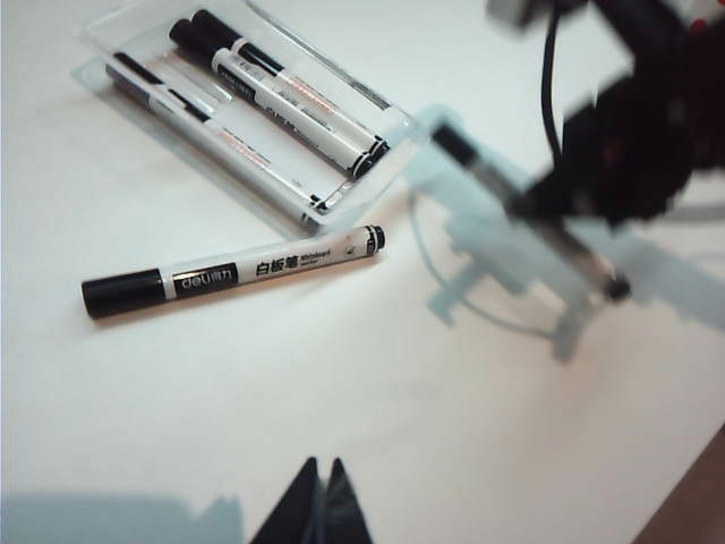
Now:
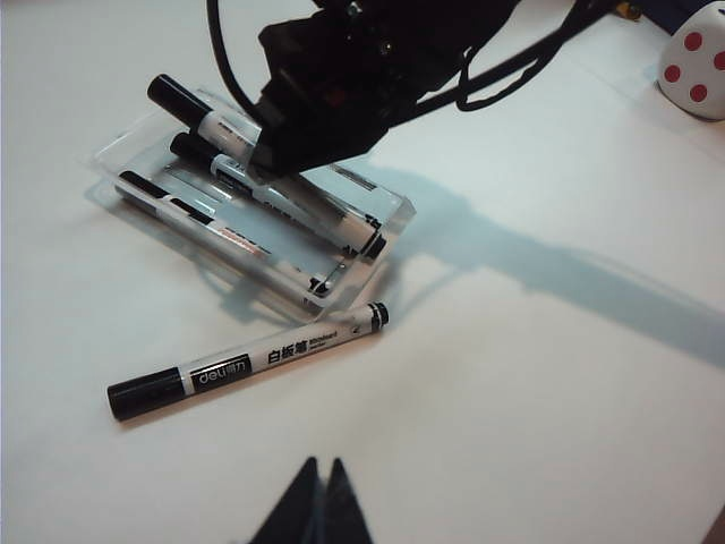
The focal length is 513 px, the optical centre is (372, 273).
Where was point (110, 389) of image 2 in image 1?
[84, 283]
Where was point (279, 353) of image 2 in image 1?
[268, 265]
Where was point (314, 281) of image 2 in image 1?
[314, 198]
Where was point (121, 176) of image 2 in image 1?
[115, 56]
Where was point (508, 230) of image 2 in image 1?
[522, 171]
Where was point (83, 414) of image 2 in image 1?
[54, 305]
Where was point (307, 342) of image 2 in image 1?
[298, 258]
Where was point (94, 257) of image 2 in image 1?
[77, 143]
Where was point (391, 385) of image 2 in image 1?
[383, 314]
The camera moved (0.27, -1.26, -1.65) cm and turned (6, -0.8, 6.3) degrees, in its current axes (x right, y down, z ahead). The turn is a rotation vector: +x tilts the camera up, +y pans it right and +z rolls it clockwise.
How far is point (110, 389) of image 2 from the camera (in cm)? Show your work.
In image 1: (84, 283)
Lens distortion: small
Corrected for the turn = (84, 283) rotated by (-6, 0.8, -6.3) degrees = (96, 368)
Shift in y = 368 − 389 = -21 px
Pixels from centre = 368 − 273 = 95 px
Depth = (focal length × move down − pixels from centre × move ahead) / shift = (513 × (-1.26) − 95 × (-1.65)) / (-21) = (-646.38 − (-156.75)) / (-21) = -489.63 / (-21) = 23.3 cm
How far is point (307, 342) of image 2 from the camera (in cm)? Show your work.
In image 1: (298, 258)
Lens distortion: small
Corrected for the turn = (298, 258) rotated by (-6, 0.8, -6.3) degrees = (307, 320)
Shift in y = 320 − 342 = -22 px
Pixels from centre = 320 − 273 = 47 px
Depth = (focal length × move down − pixels from centre × move ahead) / shift = (513 × (-1.26) − 47 × (-1.65)) / (-22) = (-646.38 − (-77.55)) / (-22) = -568.83 / (-22) = 25.9 cm
